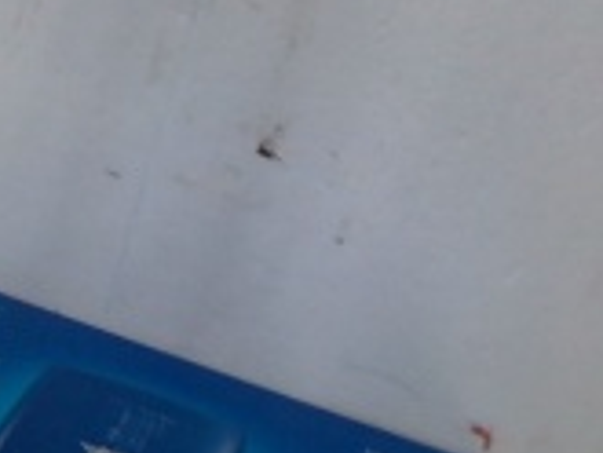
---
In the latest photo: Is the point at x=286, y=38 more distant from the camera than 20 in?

No.

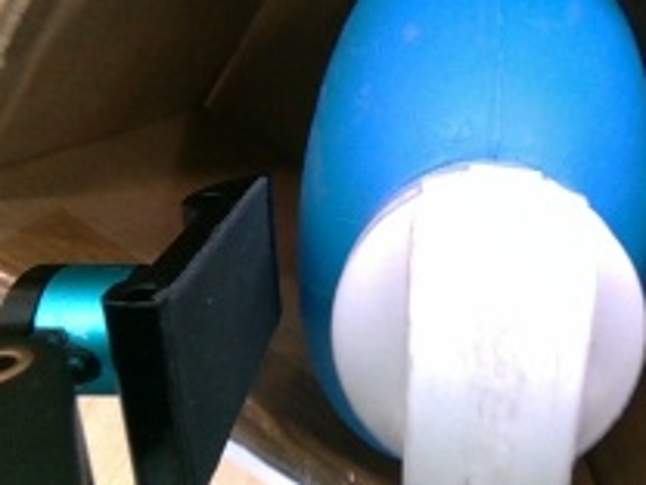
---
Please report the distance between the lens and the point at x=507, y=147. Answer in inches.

3.3 in.

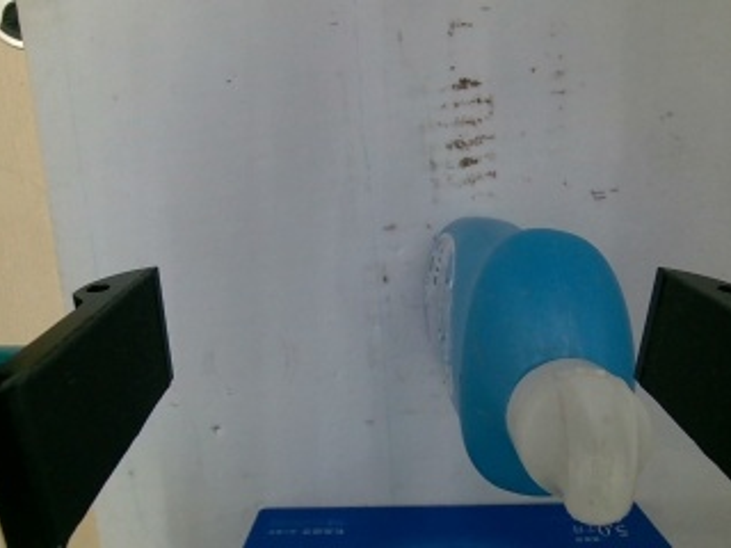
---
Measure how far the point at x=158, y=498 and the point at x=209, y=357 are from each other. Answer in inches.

4.3 in.

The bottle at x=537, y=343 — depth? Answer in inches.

5.4 in.

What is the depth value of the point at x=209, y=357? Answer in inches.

12.5 in.

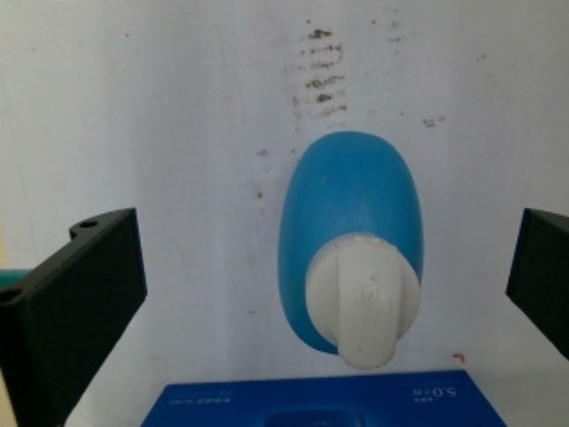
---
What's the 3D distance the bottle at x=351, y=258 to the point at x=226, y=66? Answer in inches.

8.7 in.

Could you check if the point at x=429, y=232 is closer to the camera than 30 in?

Yes.

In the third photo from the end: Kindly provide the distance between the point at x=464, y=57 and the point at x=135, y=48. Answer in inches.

3.5 in.

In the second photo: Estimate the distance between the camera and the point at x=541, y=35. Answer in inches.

3.6 in.

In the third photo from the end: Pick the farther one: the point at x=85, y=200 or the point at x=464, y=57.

The point at x=85, y=200.

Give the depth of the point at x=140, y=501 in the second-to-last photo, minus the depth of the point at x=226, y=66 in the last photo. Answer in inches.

2.0 in.

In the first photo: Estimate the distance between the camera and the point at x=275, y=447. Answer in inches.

10.3 in.

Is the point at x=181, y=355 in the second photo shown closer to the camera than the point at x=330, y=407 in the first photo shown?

Yes.

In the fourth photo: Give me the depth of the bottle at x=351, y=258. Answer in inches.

4.2 in.

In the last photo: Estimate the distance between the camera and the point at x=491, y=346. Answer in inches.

12.0 in.

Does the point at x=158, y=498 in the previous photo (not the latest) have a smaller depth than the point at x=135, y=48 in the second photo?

No.

